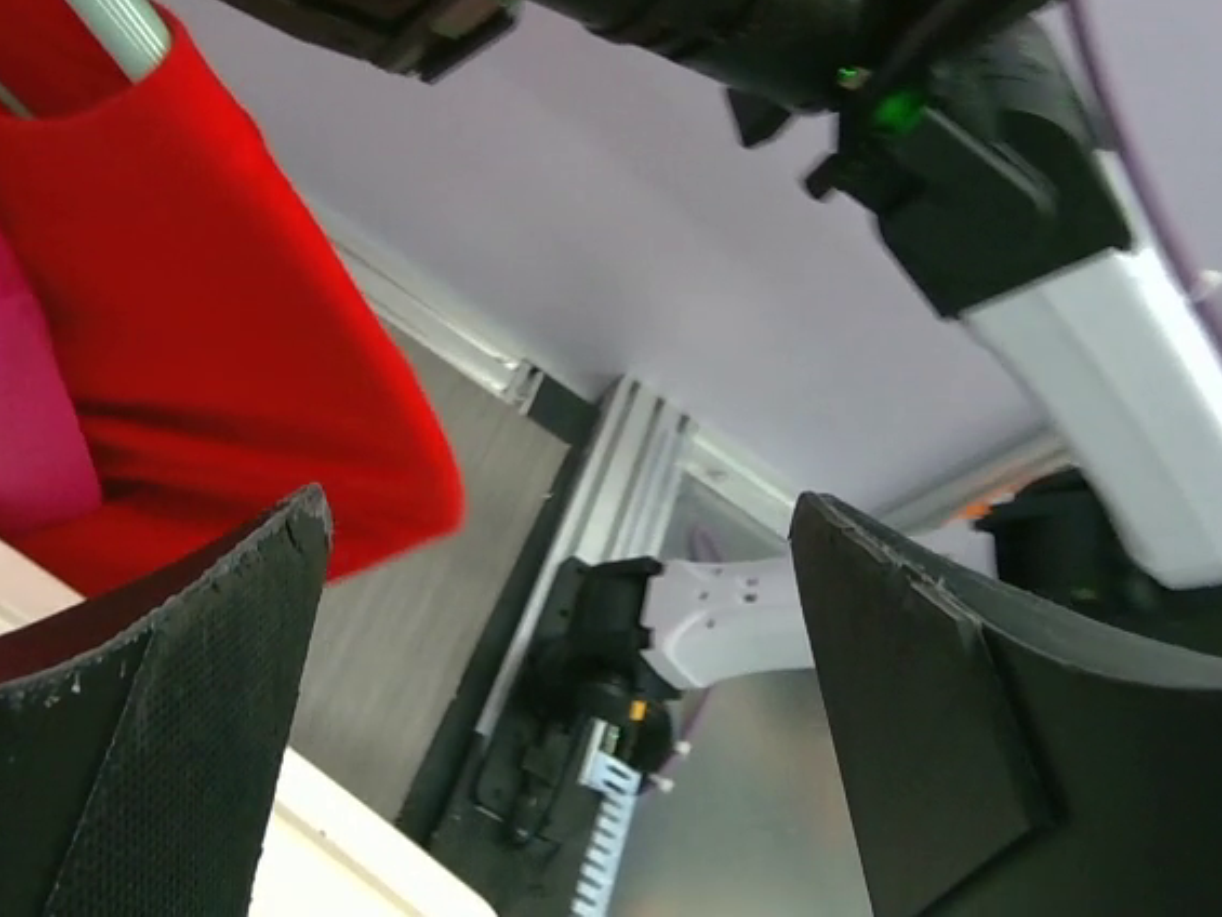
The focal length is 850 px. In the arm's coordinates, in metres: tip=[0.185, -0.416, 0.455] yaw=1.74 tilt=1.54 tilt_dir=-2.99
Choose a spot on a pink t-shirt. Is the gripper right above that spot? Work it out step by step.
Pink t-shirt: pixel (11, 450)
Where the gripper would land: (166, 871)
Offset right in the image ≈ -0.107 m
Offset up in the image ≈ 0.071 m
Image right, in the arm's axes = (cos(yaw), sin(yaw)) = (cos(1.74), sin(1.74)) = (-0.168, 0.986)
Image up, in the arm's axes = (-sin(yaw), cos(yaw)) = (-0.986, -0.168)
Move = offset right · image right + offset up · image up = -0.107 · (-0.168, 0.986) + 0.071 · (-0.986, -0.168) = (-0.052, -0.117) m
Goal = tip + move = (0.185, -0.416) + (-0.052, -0.117) = (0.133, -0.533) m
Length of the move = √((-0.052)² + (-0.117)²) = 0.128 m
Lined up (within 0.02 m)? 0.128 ≥ 0.02, so no
